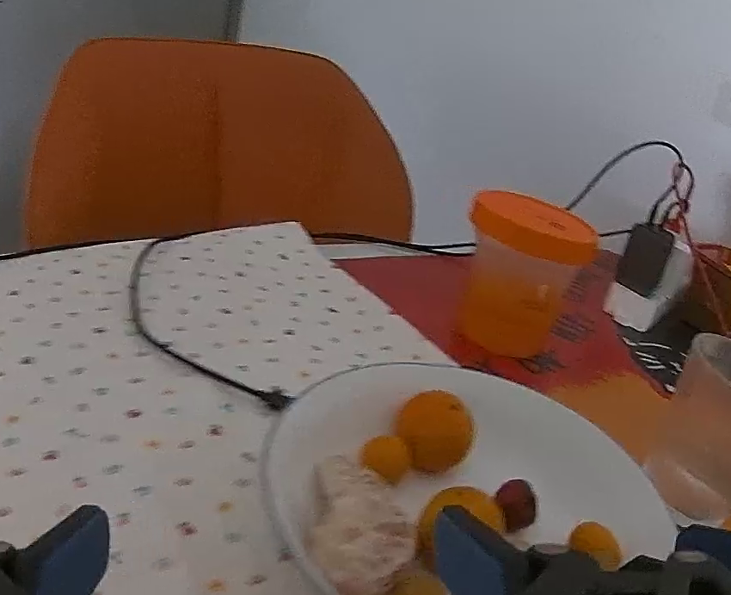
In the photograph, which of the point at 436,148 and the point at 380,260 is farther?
the point at 436,148

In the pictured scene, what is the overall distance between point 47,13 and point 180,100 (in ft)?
3.09

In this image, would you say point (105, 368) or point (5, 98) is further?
point (5, 98)

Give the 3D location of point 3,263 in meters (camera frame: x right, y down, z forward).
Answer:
(-0.266, -0.030, 0.422)

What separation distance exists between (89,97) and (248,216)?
0.783ft

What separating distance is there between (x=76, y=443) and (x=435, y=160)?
94.8cm

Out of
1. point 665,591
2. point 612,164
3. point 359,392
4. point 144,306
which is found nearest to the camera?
point 665,591

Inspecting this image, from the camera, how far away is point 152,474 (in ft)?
0.91

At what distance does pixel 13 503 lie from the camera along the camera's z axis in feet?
0.78

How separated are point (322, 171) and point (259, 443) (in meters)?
0.51

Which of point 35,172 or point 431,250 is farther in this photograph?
point 431,250

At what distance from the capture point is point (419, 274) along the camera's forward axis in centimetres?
58.4

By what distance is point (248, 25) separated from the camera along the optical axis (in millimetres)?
1573

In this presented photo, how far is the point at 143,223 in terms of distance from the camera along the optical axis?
64.6 cm

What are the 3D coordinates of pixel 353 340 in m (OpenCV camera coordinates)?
(-0.008, 0.029, 0.438)

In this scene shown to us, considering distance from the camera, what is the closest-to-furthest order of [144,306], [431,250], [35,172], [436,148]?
1. [144,306]
2. [35,172]
3. [431,250]
4. [436,148]

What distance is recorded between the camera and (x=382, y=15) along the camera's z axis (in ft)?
3.89

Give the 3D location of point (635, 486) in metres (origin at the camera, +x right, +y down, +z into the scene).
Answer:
(0.143, 0.093, 0.302)

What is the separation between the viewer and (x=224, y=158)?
73.0 cm

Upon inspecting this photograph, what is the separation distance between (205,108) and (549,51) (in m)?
0.53

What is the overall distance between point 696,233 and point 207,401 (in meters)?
0.68

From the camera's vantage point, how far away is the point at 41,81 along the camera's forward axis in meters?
1.36

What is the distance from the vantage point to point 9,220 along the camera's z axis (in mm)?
1454
